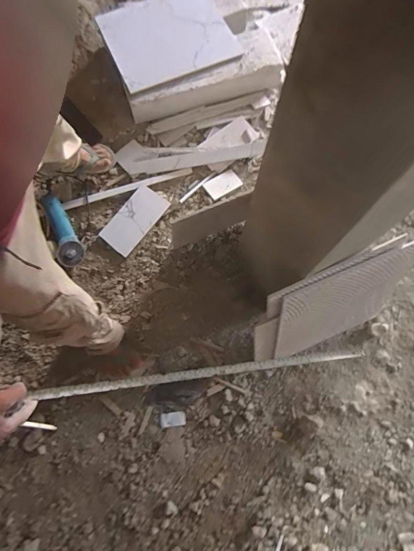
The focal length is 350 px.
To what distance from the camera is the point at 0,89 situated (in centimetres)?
34.1

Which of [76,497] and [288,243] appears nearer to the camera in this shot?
[288,243]

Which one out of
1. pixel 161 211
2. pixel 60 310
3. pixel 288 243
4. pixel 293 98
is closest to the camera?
pixel 293 98

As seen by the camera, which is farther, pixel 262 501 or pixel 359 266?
pixel 262 501

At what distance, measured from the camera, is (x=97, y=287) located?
1.22m

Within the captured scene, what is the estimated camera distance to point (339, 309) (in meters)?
0.96

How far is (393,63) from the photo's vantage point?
1.288ft

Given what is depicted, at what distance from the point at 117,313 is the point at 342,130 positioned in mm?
911

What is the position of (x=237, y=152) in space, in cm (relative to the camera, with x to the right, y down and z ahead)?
(11.5, -46.7, 134.0)

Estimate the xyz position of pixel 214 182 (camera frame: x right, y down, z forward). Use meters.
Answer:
(0.028, -0.348, 1.320)

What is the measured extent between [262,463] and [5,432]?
2.608 feet

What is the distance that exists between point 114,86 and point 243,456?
58.02 inches

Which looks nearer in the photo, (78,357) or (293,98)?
(293,98)

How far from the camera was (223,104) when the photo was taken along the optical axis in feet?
4.44

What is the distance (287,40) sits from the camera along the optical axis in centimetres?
148.0

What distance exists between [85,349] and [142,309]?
21.9 cm

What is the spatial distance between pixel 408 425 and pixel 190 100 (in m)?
1.34

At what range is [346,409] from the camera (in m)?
1.11

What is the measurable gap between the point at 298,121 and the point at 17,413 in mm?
639

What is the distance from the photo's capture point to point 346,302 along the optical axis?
946mm

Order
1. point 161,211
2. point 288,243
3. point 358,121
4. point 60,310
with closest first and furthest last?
point 358,121, point 60,310, point 288,243, point 161,211

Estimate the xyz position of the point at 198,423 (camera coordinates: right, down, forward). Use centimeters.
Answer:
(-2.6, 46.3, 110.3)

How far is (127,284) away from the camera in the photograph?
1215mm
